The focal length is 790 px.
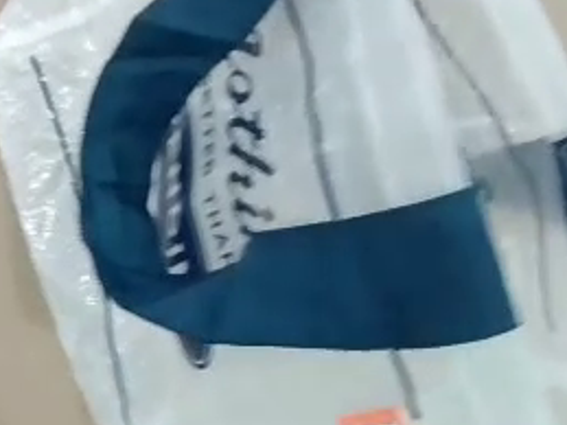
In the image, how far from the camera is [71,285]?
0.427 metres

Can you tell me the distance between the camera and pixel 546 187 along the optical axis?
0.843 ft

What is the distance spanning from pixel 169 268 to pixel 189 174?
4.1 cm

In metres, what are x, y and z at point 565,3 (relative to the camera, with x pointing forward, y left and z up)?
(0.651, -0.249, 0.184)

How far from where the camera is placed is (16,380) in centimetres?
40.7

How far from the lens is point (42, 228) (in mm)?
424

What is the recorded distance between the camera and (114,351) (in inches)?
15.91

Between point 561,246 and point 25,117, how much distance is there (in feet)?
0.979

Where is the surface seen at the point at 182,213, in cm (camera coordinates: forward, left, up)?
(31.6, 4.0, 0.0)

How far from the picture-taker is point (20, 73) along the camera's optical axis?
42.8 centimetres

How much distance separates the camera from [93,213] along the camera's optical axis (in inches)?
13.07

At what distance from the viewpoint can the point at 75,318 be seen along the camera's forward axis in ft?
1.401
